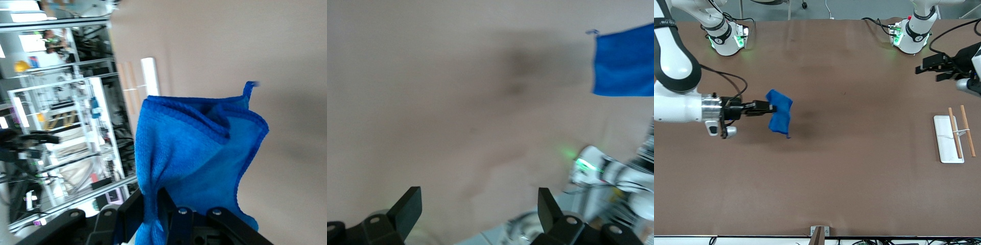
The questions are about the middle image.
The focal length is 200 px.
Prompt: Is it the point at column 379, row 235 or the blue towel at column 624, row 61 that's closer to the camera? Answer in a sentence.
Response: That would be the point at column 379, row 235.

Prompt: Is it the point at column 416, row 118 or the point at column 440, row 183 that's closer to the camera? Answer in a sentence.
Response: That would be the point at column 416, row 118.

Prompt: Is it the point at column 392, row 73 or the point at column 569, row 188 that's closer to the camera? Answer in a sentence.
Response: That would be the point at column 392, row 73.

